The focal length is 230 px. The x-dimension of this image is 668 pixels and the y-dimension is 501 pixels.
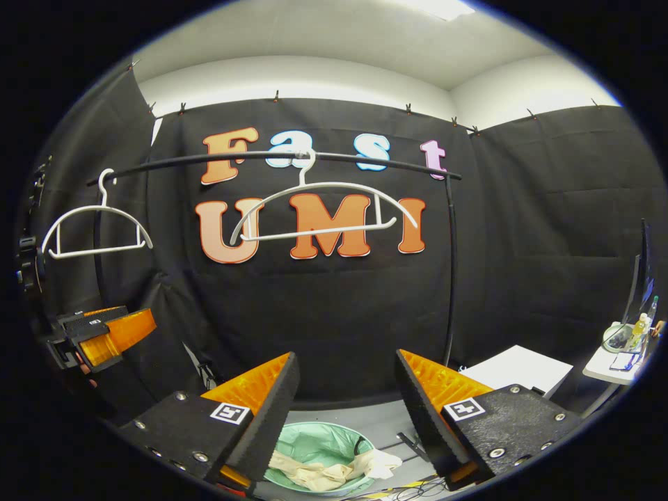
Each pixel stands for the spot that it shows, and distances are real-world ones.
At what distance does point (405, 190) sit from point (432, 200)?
7.41 inches

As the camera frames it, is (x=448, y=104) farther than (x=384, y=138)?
Yes

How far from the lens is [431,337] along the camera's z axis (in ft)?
3.57

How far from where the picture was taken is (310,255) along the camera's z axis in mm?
1017

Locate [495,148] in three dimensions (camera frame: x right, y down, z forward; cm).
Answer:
(112.9, -83.2, 110.5)

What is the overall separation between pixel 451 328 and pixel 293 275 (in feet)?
2.31

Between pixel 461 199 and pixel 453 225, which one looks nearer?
pixel 453 225

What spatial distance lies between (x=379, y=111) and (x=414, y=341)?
1.55 metres

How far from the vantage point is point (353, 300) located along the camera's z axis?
102.3 centimetres

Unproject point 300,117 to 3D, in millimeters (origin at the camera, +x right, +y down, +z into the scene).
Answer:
(-192, -827, 1013)

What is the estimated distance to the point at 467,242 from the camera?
125.4 centimetres

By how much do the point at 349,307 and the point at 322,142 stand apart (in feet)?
3.16

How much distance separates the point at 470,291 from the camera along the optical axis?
126.4cm

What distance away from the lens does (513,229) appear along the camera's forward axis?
3.476 feet

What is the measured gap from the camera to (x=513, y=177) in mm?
1016

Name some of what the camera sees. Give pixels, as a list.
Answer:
- white board [518,369]
- pale green hamper [319,442]
- small table [600,366]

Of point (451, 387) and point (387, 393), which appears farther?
point (387, 393)

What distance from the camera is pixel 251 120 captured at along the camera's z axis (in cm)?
95.8
